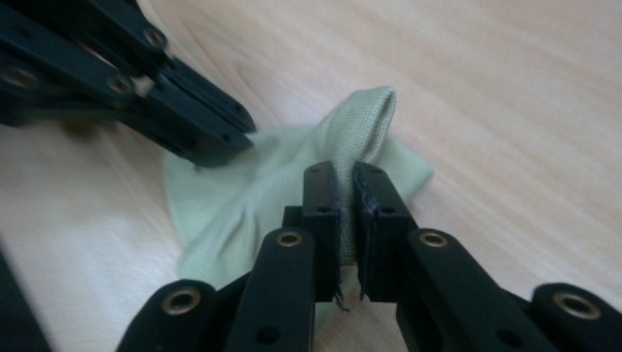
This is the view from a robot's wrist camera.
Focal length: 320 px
Prompt: From this vantage point, how far off is the sock seen at (250, 191)?
Response: 4.1 in.

Prompt: What depth does the camera see the surface at (499, 109) at?
Response: Roughly 6.0 in.

Prompt: In the actual world, the surface at (405, 285) is how far from the sock seen at (250, 191)?
Response: I'd say 2.2 in.

Prompt: Camera distance of the surface at (79, 203)?
Response: Roughly 5.1 in from the viewpoint.

Prompt: How far do you reckon the surface at (418, 201) is from the surface at (125, 184)?
Response: They're about 4.8 in apart.

Prompt: What is the distance between the camera and the surface at (418, 201)?
Response: That's 4.9 in.

